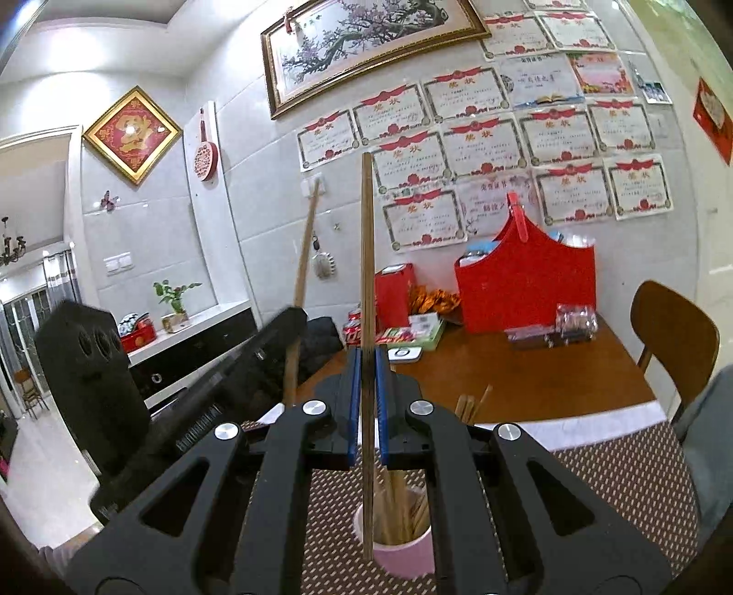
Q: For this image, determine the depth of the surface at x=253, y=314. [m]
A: Approx. 1.411 metres
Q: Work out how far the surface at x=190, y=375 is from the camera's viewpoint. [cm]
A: Approx. 104.1 centimetres
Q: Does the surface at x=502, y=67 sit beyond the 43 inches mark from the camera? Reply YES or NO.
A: NO
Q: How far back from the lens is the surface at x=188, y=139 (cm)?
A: Approx. 130.3 centimetres
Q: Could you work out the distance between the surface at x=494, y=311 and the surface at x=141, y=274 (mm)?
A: Approx. 1581 millimetres
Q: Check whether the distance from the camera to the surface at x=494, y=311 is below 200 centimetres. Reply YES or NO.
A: YES
